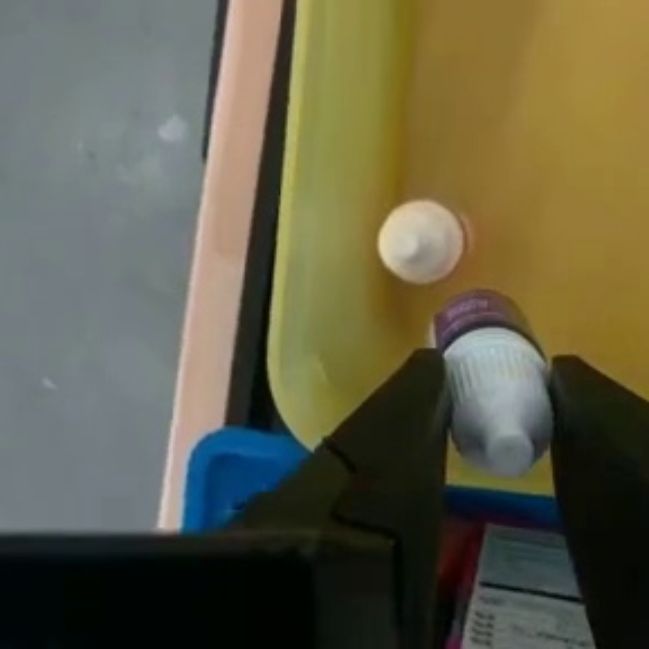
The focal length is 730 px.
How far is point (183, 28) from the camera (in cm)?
106.6
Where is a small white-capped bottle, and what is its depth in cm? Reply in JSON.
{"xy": [421, 234], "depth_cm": 14.9}
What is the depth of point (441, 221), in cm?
15.2
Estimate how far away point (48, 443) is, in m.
1.133
